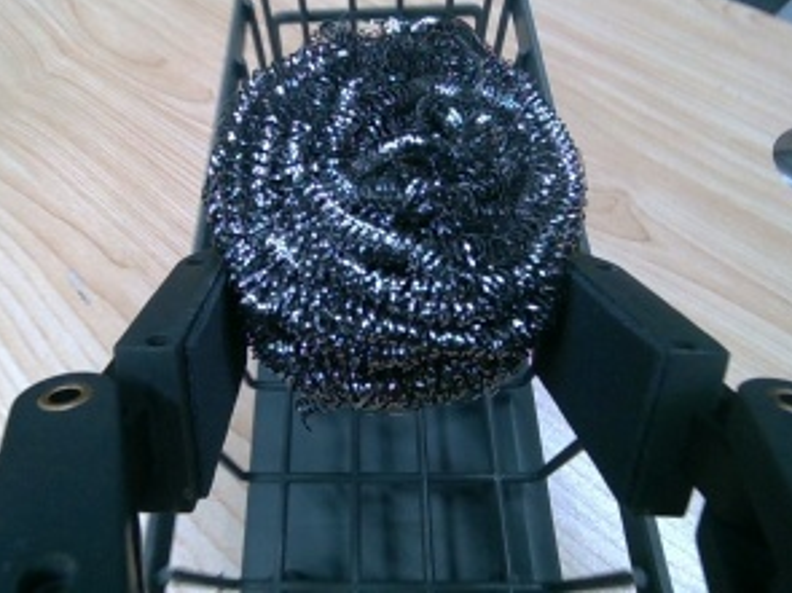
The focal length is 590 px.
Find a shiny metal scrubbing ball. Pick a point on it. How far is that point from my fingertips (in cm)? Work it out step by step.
Where the fingertips would meet: at (391, 304), depth: about 11.2 cm
Shiny metal scrubbing ball: at (396, 183), depth: about 8.9 cm
Ahead = object depth - fingertip depth = 8.9 - 11.2 = -2.3 cm
Right of the fingertips: about -0.1 cm
Down from the fingertips: about -2.0 cm
Total distance = sqrt(ahead^2 + right^2 + down^2) = sqrt((-2.3)^2 + (-0.1)^2 + (-2.0)^2) = 3.0 cm
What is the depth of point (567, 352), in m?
0.091
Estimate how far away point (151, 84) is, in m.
0.314
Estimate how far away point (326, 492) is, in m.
0.189
